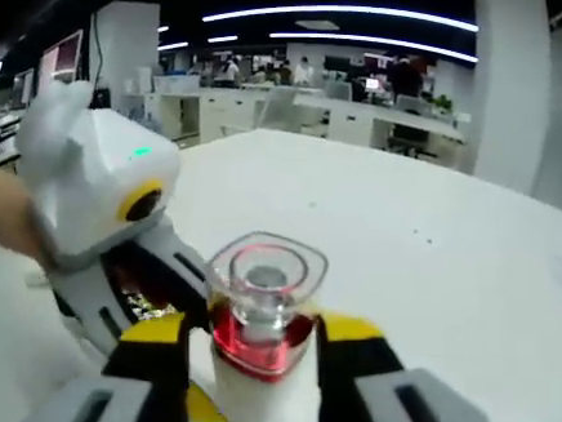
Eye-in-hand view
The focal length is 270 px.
Which lies at a shorter distance from the camera: the spot at pixel 370,109 or the spot at pixel 431,245? -> The spot at pixel 431,245
Which lies at a shorter distance from the camera: the spot at pixel 346,189 or the spot at pixel 348,29? -> The spot at pixel 346,189
Which lies at a shorter distance from the camera: the spot at pixel 472,114 or the spot at pixel 191,127? -> The spot at pixel 472,114
Along the viewing direction, how far away is the spot at pixel 255,103, in cm? -> 247 centimeters
Find the real distance, not the image one, between the spot at pixel 472,114 and the spot at pixel 346,189. (Unit: cm) -> 252 centimeters
